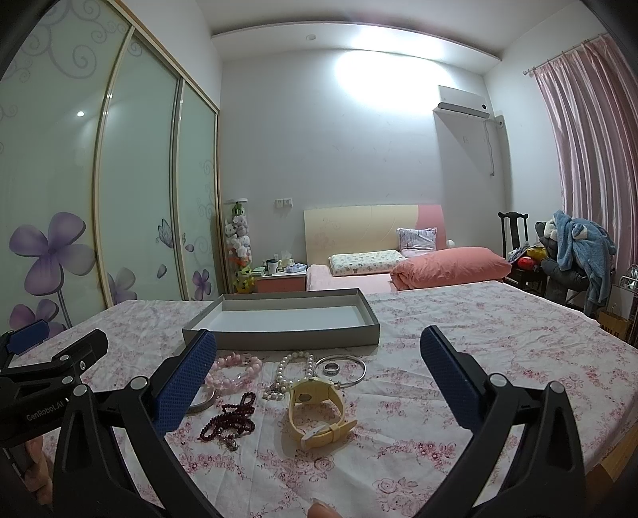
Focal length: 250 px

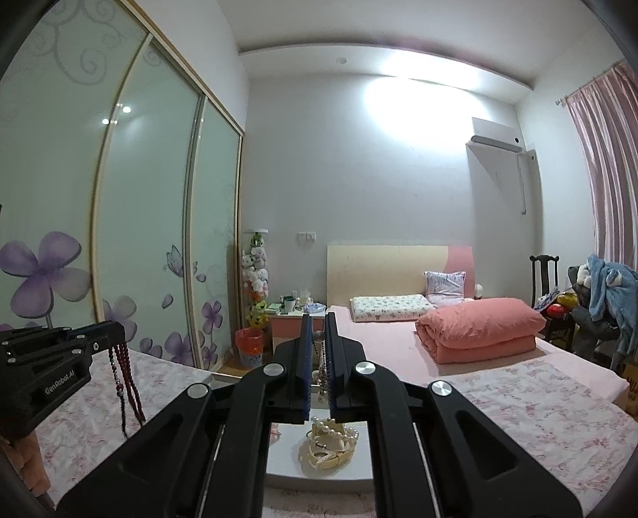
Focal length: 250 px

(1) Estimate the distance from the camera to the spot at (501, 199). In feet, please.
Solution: 7
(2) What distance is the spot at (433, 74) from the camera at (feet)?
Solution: 7
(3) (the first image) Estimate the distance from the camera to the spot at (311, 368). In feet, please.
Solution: 1
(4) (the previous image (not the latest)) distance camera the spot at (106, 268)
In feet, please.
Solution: 3
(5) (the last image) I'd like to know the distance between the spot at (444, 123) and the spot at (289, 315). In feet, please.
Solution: 9
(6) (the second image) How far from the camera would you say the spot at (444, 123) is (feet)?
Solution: 7
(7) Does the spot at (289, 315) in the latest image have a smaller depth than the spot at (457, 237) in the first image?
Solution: Yes
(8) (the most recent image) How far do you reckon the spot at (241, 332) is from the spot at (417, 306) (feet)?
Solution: 5
